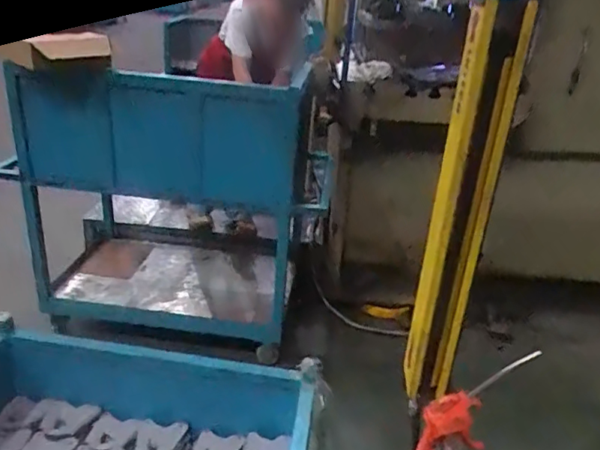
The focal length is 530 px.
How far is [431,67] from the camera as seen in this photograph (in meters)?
2.47

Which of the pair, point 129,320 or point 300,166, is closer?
point 129,320

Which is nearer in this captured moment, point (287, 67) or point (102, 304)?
point (102, 304)

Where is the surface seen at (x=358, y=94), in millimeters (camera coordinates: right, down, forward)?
(279, -622, 2526)

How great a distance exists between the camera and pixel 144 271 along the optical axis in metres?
2.64

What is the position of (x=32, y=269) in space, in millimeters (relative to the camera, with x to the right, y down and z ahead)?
(-1145, 192, 2260)

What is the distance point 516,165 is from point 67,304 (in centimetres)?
220.2

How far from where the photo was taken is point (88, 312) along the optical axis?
7.383ft

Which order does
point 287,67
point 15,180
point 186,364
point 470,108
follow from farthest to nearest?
point 287,67, point 15,180, point 186,364, point 470,108

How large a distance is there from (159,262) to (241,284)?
1.682 ft

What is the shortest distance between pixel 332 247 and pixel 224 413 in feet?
4.21

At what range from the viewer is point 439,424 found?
0.67 metres

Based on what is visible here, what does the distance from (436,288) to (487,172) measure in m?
0.15

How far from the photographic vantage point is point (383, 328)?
2.45 m

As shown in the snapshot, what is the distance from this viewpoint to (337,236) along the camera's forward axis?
2750 mm

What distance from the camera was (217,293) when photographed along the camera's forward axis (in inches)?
94.42

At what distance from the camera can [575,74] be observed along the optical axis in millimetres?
2445

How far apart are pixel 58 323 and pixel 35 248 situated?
0.35 meters

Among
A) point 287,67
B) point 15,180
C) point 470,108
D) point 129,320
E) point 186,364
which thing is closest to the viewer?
point 470,108

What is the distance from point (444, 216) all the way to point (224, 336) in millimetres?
1698

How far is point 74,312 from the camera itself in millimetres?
2286

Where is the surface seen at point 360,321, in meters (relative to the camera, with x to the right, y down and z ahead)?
(0.289, 0.460, 2.534)

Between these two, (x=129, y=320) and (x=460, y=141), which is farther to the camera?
(x=129, y=320)
